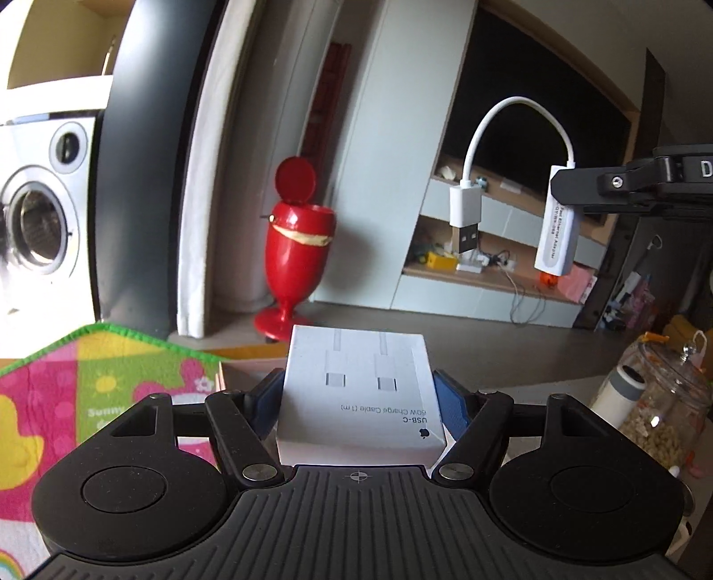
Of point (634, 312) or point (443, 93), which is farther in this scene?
point (634, 312)

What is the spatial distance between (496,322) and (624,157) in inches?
71.85

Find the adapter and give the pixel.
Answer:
[557, 237]

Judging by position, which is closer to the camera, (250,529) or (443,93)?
(250,529)

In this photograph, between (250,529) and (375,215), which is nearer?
(250,529)

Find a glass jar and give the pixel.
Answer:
[664, 402]

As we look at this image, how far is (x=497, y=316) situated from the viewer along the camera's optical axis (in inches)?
83.17

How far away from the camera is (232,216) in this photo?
1259mm

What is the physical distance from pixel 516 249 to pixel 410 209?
1.110 metres

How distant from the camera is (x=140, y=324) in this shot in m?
1.120

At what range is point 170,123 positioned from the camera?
0.841 metres

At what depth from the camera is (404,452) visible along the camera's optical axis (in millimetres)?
107

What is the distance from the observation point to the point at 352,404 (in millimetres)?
118

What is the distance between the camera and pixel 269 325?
1.348m

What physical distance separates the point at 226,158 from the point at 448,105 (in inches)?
42.54

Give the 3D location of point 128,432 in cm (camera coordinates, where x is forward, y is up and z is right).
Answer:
(7.1, -3.9, -6.4)

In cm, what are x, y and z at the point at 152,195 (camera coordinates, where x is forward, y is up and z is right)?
(92.7, 33.0, -68.6)

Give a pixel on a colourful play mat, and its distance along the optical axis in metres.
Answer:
(89, 402), 0.239 metres

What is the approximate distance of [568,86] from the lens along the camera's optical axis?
1557mm

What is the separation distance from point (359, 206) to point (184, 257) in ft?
2.835

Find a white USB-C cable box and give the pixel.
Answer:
(357, 384)

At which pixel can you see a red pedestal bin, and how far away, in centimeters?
(294, 250), 114.5 centimeters
